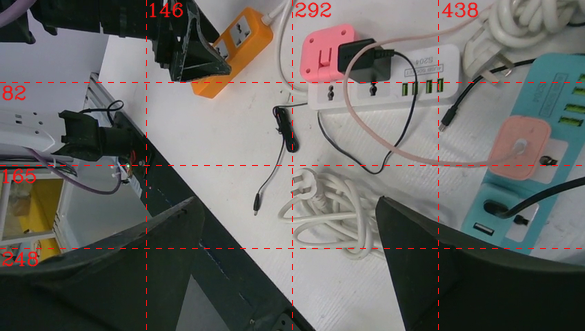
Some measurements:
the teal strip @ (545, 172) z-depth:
22.2 centimetres
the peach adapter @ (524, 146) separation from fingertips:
15.1 centimetres
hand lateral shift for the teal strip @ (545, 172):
19.1 centimetres right
